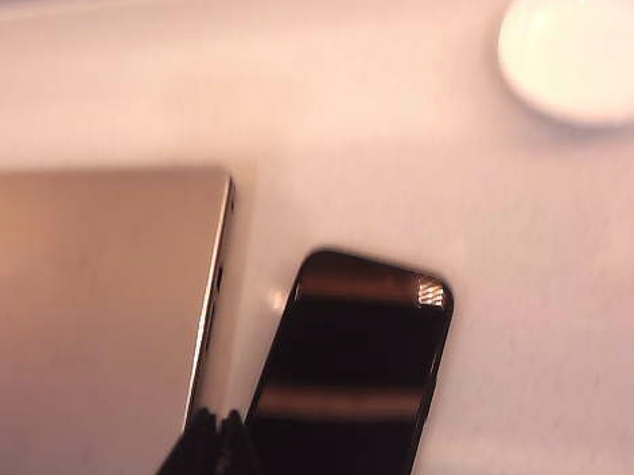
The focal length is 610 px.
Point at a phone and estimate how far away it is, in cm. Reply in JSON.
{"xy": [349, 374], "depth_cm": 29.4}
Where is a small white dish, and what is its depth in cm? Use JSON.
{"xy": [601, 35], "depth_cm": 32.8}
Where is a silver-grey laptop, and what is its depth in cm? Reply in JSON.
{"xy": [26, 311], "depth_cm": 35.1}
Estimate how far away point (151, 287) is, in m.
0.334
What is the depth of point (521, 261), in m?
0.302
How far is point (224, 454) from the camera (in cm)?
8.6
